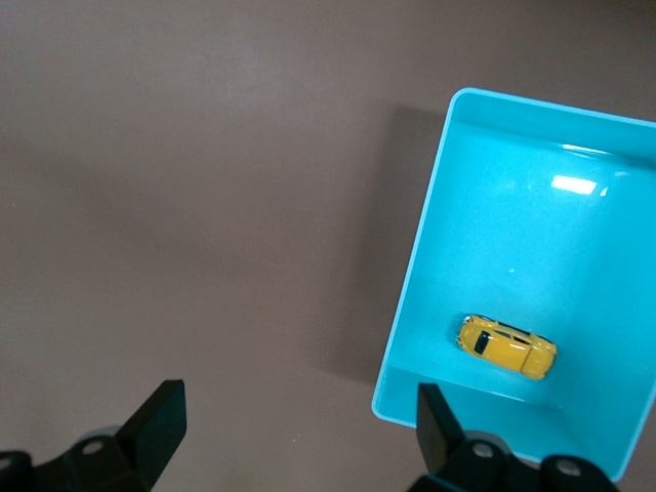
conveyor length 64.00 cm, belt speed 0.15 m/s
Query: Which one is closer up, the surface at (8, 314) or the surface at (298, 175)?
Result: The surface at (298, 175) is nearer the lens.
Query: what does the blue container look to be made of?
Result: smooth, shiny plastic
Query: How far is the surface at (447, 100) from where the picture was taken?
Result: Roughly 16.6 in.
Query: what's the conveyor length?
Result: 64.00 cm
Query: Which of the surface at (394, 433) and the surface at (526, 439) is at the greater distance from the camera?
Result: The surface at (394, 433), I'd say.
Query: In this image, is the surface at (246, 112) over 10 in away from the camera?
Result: Yes.
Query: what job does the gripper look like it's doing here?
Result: moving a toy into or out of a container
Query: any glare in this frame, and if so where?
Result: yes, bright reflections inside the blue container
